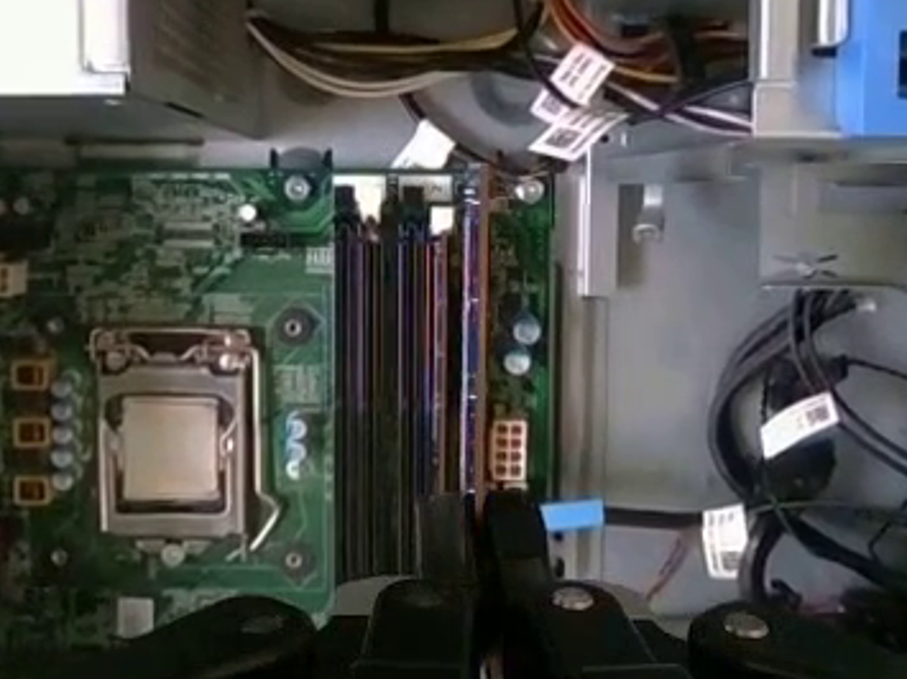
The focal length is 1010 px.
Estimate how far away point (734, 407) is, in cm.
33.2
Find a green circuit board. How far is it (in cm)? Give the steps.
Position in the image: (72, 366)
Endpoints: (54, 173), (59, 647)
Span in pixels = √((59 − 54)² + (647 − 173)²) = 474 px
Physical span ≈ 15.3 cm
Distance = focal length × physical span / span in pixels = 1010 × 15.3 / 474 = 32.6 cm
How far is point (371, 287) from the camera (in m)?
0.310
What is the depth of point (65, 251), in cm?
31.7
